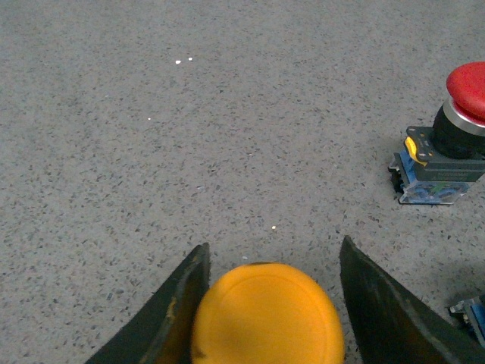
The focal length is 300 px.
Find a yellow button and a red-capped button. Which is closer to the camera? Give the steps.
Yellow button: pixel (265, 314), depth ~ 7.6 cm
Red-capped button: pixel (465, 83), depth ~ 13.6 cm
Depths: 7.6 < 13.6
Closer to the camera: yellow button
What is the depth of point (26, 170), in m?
0.206
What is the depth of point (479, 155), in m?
0.154
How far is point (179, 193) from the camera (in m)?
0.193
